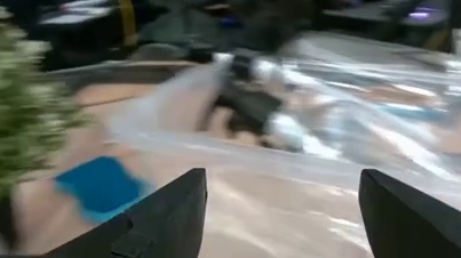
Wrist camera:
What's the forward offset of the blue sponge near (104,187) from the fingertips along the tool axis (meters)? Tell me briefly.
About 0.254 metres, forward only.
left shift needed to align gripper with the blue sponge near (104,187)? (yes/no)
yes
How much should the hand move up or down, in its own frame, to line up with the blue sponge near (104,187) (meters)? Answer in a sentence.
Shift 0.148 metres down.
